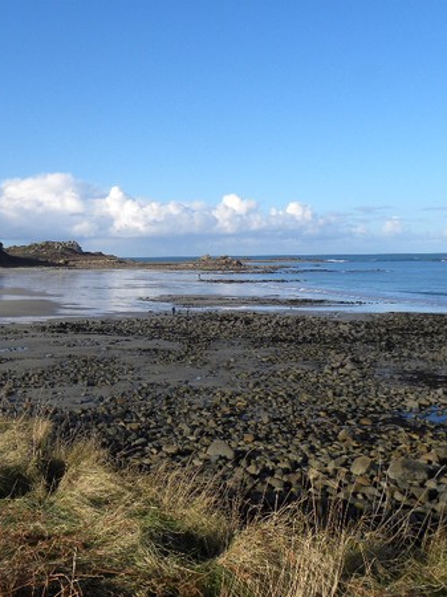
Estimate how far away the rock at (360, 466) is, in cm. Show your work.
Edges: (350, 466), (372, 466)
Real span ≈ 28.8 cm
Apparent span = 372 − 350 = 22 px
Focal length ≈ 610 px
Distance = focal length × real span / apparent span = 610 × 28.8 / 22 = 798.5 cm
